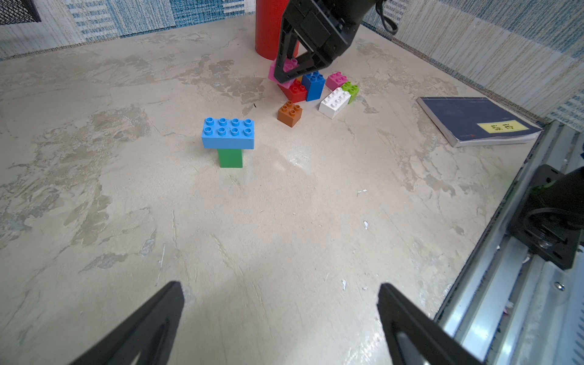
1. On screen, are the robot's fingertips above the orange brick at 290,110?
No.
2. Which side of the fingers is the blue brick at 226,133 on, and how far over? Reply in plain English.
Just about 70 mm to the left.
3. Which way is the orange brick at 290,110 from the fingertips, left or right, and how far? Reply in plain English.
It comes to 12 mm to the right.
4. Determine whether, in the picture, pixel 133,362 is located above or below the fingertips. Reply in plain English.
Pixel 133,362 appears below the fingertips in the picture.
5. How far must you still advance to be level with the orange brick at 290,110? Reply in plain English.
About 289 mm.
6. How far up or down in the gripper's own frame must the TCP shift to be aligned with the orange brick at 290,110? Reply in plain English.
Move the gripper 26 mm up.
